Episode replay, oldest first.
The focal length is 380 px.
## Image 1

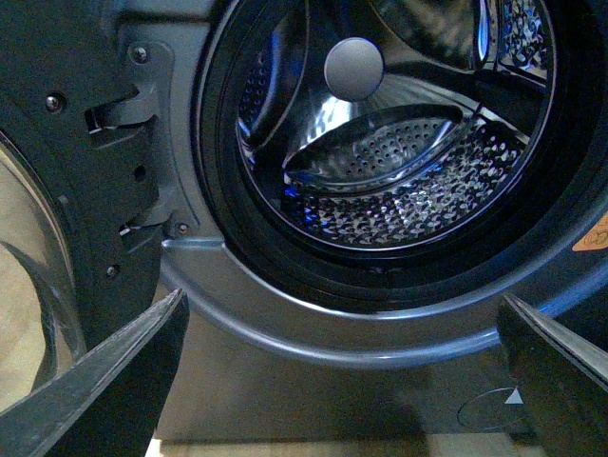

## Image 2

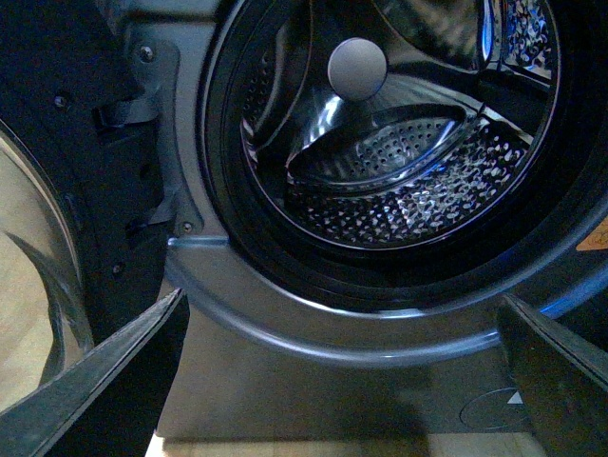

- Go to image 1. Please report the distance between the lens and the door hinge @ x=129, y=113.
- 0.267 meters
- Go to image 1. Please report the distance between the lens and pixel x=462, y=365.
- 0.486 meters
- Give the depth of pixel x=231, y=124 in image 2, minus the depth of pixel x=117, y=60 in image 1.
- 0.063 meters
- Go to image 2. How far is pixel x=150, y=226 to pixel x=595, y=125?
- 0.400 meters
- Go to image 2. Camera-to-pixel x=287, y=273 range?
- 0.414 meters
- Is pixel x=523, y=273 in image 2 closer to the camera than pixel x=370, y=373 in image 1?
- yes
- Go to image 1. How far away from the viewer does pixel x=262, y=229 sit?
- 0.382 meters
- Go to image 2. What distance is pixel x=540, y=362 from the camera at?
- 0.082 meters
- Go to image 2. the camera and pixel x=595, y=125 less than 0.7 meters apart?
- yes
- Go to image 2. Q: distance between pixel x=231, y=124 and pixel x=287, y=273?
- 0.175 meters
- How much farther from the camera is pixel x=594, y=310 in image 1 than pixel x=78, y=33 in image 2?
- 0.221 meters
